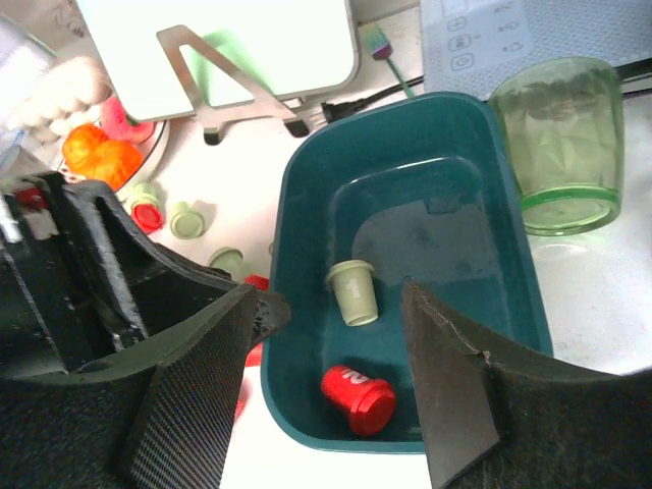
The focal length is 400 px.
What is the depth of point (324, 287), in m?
0.332
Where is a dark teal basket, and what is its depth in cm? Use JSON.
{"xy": [401, 187], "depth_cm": 34.9}
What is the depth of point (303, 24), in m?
0.361
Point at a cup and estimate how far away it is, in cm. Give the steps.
Pixel: (557, 109)
Opposite edges: (545, 62), (594, 228)
Span in the image = √((594 - 545)² + (228 - 62)²) = 173 px
Real span ≈ 11.1 cm
Distance from the camera = focal length × real span / span in the image = 400 × 11.1 / 173 = 25.7 cm
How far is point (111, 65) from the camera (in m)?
0.492
